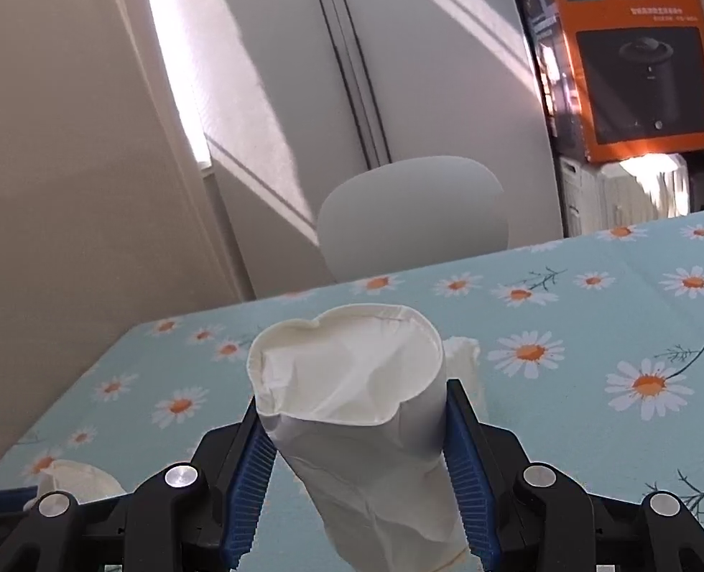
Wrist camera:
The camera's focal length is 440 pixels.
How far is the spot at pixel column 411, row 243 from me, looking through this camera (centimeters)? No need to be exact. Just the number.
88
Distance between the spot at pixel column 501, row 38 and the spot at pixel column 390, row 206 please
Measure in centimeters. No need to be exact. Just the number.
63
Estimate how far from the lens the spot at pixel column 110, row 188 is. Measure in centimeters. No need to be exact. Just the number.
63
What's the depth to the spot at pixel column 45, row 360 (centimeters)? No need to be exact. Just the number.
45
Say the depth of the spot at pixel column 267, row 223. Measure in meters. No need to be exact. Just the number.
1.34
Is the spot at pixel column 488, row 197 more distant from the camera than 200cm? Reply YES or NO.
NO
